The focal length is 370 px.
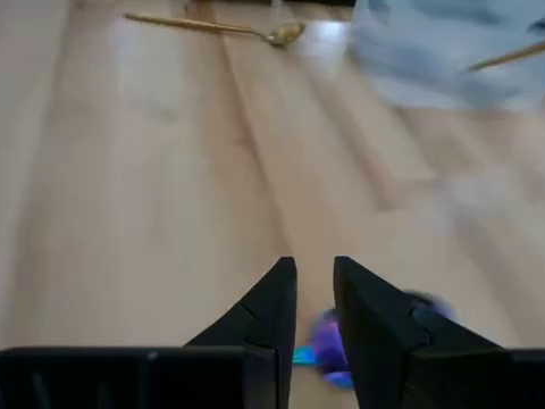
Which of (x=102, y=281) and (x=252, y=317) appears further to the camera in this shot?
(x=102, y=281)

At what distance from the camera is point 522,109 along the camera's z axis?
0.366m

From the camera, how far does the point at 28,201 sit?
0.668 feet

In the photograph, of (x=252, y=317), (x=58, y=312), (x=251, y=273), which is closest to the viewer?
(x=252, y=317)

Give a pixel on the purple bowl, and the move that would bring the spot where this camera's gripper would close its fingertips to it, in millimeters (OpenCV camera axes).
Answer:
(329, 339), offset (12, 43, 61)

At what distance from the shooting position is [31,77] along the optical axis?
0.896ft

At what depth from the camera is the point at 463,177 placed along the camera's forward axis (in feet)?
0.926

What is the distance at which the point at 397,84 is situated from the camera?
354 millimetres

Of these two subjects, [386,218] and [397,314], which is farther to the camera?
[386,218]

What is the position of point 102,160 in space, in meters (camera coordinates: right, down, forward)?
(-0.105, -0.027, 0.232)

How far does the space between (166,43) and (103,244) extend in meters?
0.218

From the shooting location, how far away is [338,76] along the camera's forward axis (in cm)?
35.1

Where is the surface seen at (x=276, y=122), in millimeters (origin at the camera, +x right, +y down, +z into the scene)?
(3, -64, 288)

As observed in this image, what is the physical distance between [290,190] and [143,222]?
9.2cm

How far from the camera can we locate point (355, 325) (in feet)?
0.275

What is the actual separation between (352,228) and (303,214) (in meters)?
0.032

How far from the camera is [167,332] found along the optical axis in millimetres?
170

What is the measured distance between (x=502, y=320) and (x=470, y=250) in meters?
0.048
